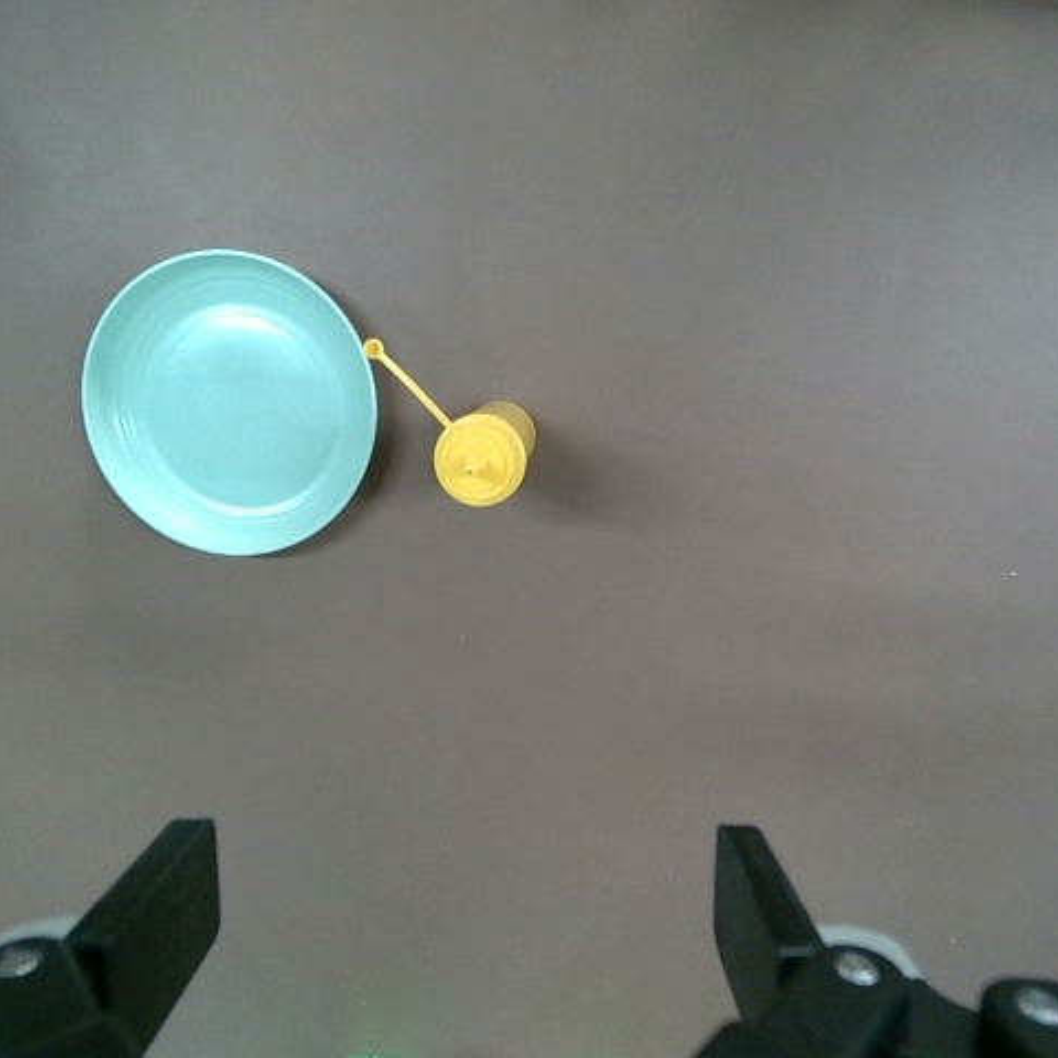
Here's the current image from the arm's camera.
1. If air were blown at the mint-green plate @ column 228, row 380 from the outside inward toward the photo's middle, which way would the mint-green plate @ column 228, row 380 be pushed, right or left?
right
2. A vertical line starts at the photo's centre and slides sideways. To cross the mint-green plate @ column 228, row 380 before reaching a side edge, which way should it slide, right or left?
left
